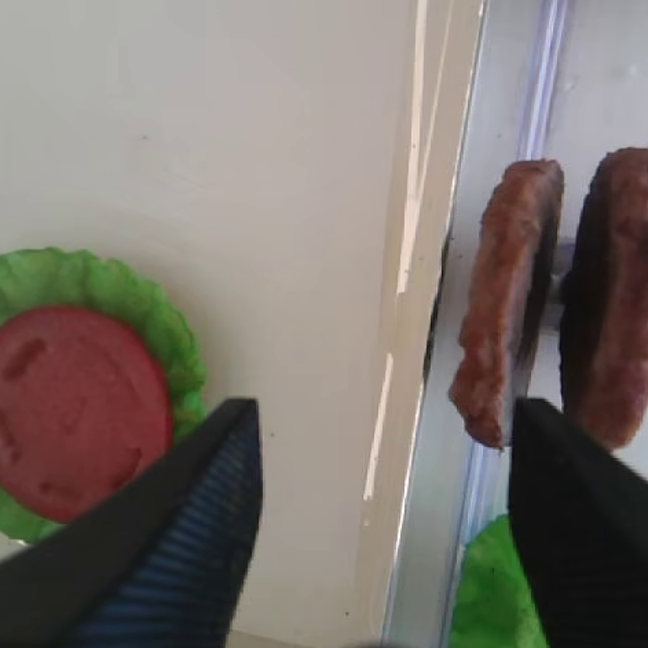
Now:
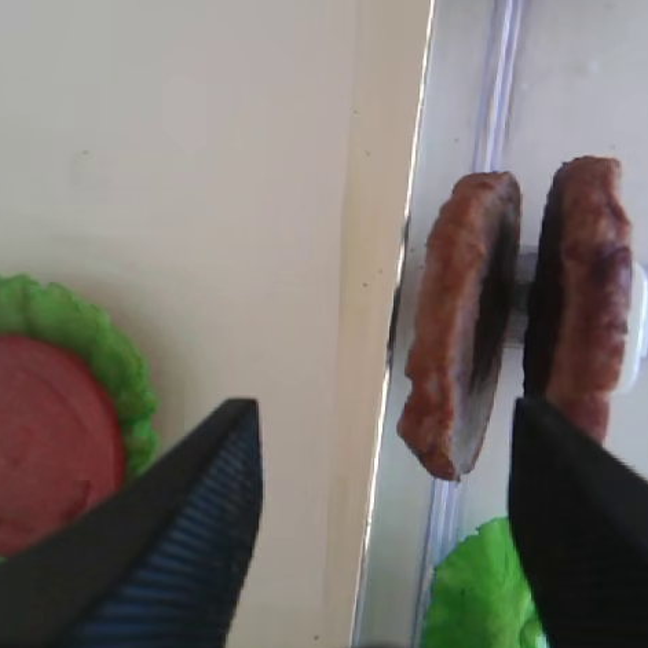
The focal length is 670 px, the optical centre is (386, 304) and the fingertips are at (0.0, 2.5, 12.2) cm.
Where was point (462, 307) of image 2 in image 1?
[516, 279]
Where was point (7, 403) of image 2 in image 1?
[64, 372]
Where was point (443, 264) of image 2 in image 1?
[498, 239]
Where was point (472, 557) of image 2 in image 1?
[502, 536]
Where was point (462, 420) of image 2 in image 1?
[510, 389]
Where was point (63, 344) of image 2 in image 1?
[120, 317]
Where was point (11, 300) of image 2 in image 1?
[72, 274]
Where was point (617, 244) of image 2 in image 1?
out of view
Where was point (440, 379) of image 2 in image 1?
[493, 346]
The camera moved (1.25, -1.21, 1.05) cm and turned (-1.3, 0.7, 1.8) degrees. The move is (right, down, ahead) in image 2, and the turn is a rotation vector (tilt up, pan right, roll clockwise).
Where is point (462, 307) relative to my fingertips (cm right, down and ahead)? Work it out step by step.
In image 1: (516, 279)
Lens distortion: small
With the camera's turn undone = (516, 279) rotated by (1.3, -0.7, -1.8) degrees = (507, 260)
Parallax in y = 260 - 307 = -47 px
Pixels from centre = 260 - 304 = -44 px
Depth = (focal length × move down - pixels from centre × move ahead) / parallax = (670 × (-1.21) - (-44) × 1.05) / (-47) = (-810.7 - (-46.2)) / (-47) = -764.5 / (-47) = 16.3 cm
Right of the camera = (x - centre x) × depth / focal length = (462 - 386) × 16.3 / 670 = 1.8 cm
Down from the camera = (y - centre y) × depth / focal length = (307 - 304) × 16.3 / 670 = 0.1 cm
From the fingertips = (right, down, depth) - fingertips = (1.8, 0.1, 16.3) - (0.0, 2.5, 12.2) = (1.8, -2.4, 4.1) cm
If I closed now, would that point be between the fingertips? no
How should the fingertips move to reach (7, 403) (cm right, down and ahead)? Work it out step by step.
In image 1: (64, 372)
Lens distortion: small
With the camera's turn undone = (64, 372) rotated by (1.3, -0.7, -1.8) degrees = (57, 367)
Parallax in x = 57 - 7 = 50 px
Pixels from centre = 57 - 386 = -329 px
Depth = (focal length × move right - pixels from centre × move ahead) / parallax = (670 × 1.25 - (-329) × 1.05) / 50 = (837.5 - (-345.45)) / 50 = 1182.95 / 50 = 23.7 cm
Right of the camera ≈ -13.3 cm
Down from the camera ≈ 3.4 cm
From the fingertips = (right, down, depth) - fingertips = (-13.3, 3.4, 23.7) - (0.0, 2.5, 12.2) = (-13.3, 0.9, 11.5) cm
If I closed now, would that point be between the fingertips? no
